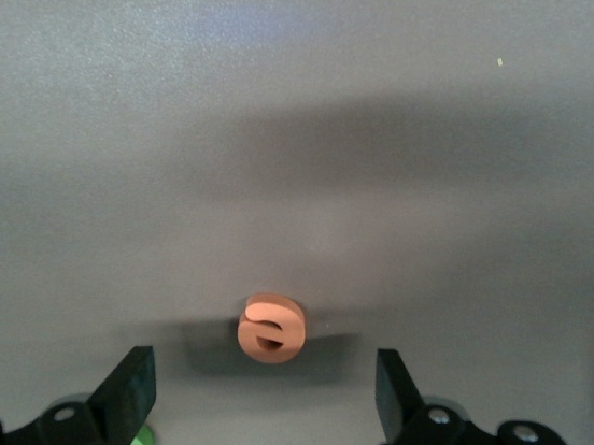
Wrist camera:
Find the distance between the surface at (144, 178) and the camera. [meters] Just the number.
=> 0.147
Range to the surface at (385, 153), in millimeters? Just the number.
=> 143
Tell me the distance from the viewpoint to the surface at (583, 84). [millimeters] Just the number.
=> 134
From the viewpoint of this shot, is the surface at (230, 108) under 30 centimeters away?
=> Yes
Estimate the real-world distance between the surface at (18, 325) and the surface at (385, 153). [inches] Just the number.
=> 6.2
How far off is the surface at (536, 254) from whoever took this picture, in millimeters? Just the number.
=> 153
